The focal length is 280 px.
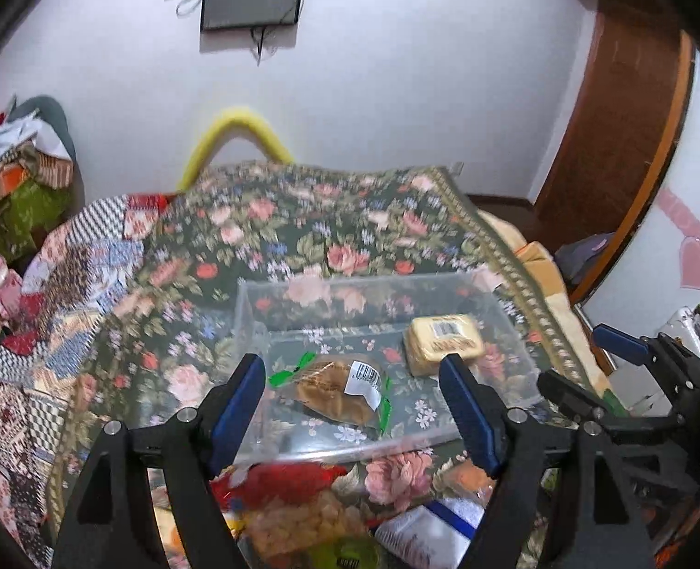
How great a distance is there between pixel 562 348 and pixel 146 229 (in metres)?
0.933

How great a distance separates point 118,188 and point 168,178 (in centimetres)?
29.9

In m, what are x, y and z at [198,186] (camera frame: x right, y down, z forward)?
(-0.329, -0.212, 0.527)

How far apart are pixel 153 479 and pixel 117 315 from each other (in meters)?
0.219

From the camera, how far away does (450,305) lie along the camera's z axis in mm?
319

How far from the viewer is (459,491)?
0.529ft

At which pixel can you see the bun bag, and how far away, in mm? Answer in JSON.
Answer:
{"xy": [339, 391], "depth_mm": 216}

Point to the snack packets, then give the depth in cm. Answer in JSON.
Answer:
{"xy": [307, 516], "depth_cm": 15.0}

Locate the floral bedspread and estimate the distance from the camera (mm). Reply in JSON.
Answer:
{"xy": [307, 225], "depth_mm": 392}

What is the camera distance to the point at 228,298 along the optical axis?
1.015 feet

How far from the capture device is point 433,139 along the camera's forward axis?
1403 millimetres

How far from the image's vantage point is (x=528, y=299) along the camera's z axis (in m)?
0.356

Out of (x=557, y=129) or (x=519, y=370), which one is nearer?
(x=519, y=370)

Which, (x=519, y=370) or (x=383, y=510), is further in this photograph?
(x=519, y=370)

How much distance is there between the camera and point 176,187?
1.158 metres

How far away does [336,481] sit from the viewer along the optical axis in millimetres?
195

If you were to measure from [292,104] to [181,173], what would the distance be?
24.36 inches

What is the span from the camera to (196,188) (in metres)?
0.521

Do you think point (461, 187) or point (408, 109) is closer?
point (408, 109)

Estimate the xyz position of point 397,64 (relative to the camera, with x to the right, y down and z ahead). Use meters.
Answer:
(0.220, -1.036, 1.032)
